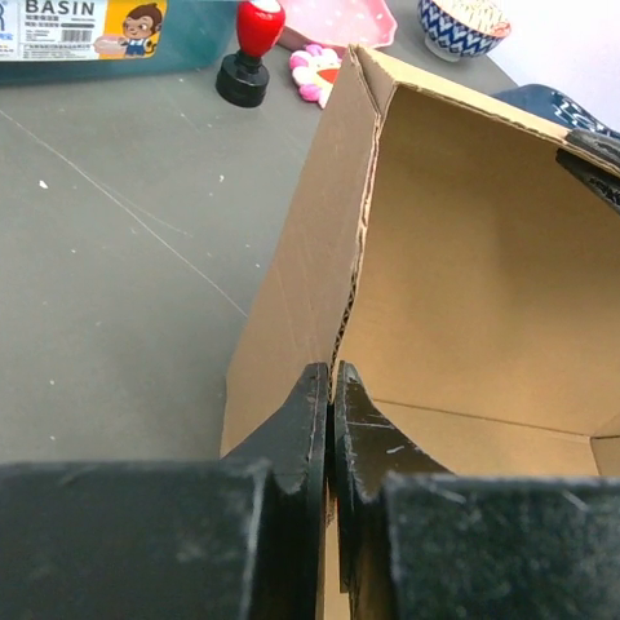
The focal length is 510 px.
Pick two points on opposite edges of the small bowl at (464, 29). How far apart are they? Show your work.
Real size ≈ 10.1 cm
Opposite edges: (425, 31), (510, 31)
Size in pixels = 510 - 425 = 85 px
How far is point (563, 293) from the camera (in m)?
0.254
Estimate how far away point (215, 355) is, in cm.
28.2
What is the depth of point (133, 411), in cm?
25.0
